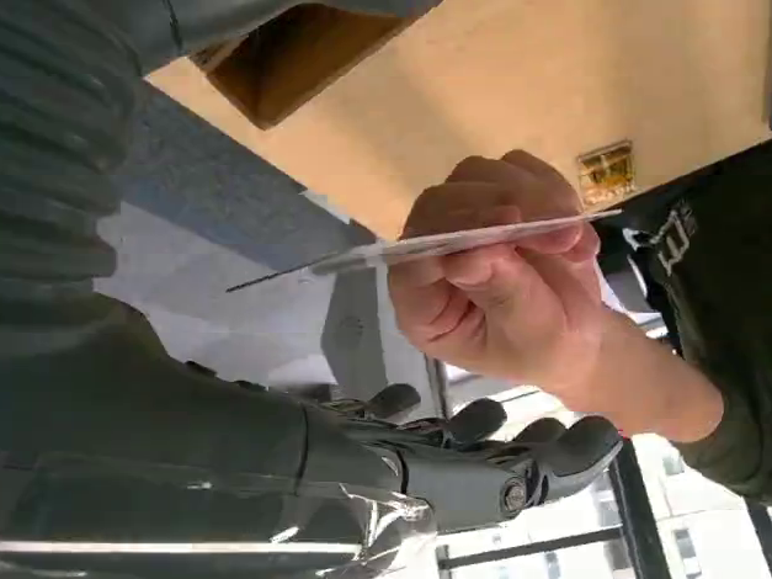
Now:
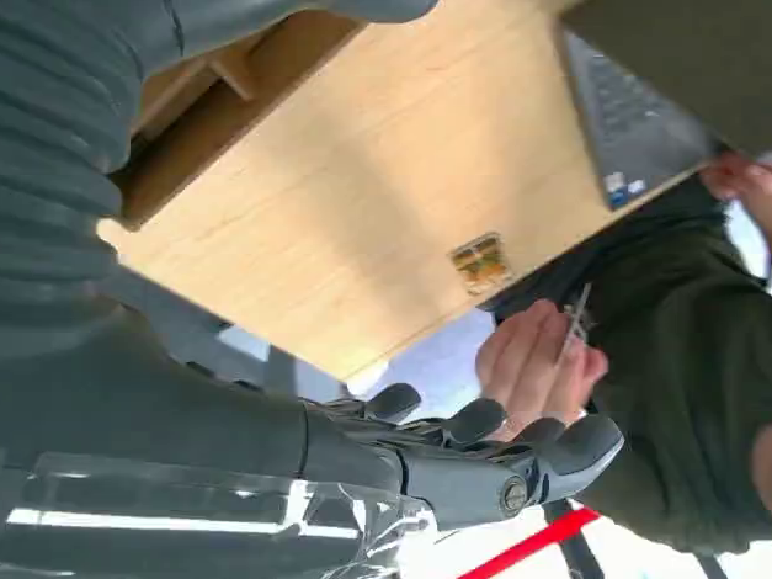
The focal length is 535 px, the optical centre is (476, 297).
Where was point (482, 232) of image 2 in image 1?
[616, 139]
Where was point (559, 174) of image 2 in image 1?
[724, 80]
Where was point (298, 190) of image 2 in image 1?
[425, 76]
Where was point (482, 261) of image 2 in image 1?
[608, 170]
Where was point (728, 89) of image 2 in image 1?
out of view
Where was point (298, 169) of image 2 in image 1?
[429, 52]
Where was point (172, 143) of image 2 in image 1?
[311, 27]
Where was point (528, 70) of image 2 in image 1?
out of view
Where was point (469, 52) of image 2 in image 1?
out of view
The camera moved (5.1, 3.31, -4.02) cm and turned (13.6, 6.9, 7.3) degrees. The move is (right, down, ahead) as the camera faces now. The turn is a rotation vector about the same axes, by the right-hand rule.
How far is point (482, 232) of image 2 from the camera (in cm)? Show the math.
Same point in image 1: (616, 139)
Lens distortion: small
Without the rotation = (616, 139) rotated by (-13.6, -6.9, -7.3) degrees = (533, 261)
Shift in x = 533 − 482 = 51 px
Pixels from centre = 533 − 476 = 57 px
Depth = (focal length × move right − pixels from centre × move ahead) / shift = (535 × 5.1 − 57 × (-4.02)) / 51 = (2728.5 − (-229.14)) / 51 = 2957.64 / 51 = 58.0 cm
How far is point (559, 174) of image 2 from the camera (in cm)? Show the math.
Same point in image 1: (724, 80)
Lens distortion: small
Without the rotation = (724, 80) rotated by (-13.6, -6.9, -7.3) degrees = (618, 201)
Shift in x = 618 − 559 = 59 px
Pixels from centre = 618 − 476 = 142 px
Depth = (focal length × move right − pixels from centre × move ahead) / shift = (535 × 5.1 − 142 × (-4.02)) / 59 = (2728.5 − (-570.84)) / 59 = 3299.34 / 59 = 55.9 cm
